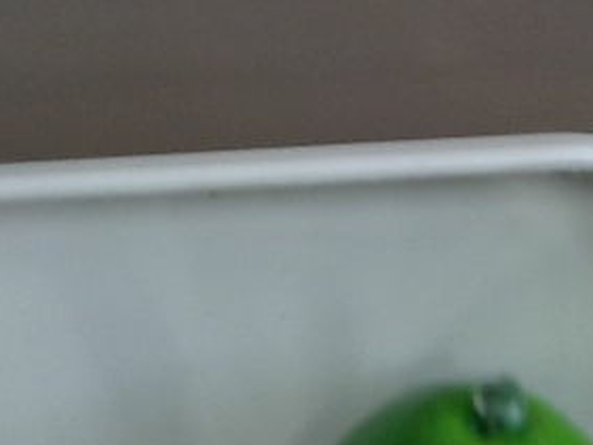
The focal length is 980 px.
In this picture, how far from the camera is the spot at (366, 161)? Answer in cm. 14.4 cm
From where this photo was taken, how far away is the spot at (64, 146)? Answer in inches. 5.9 in
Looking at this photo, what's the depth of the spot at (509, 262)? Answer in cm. 15.0 cm
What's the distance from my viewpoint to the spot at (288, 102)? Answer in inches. 5.6 in
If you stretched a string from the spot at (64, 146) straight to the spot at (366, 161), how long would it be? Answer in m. 0.046 m
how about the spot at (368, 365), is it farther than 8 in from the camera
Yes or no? no
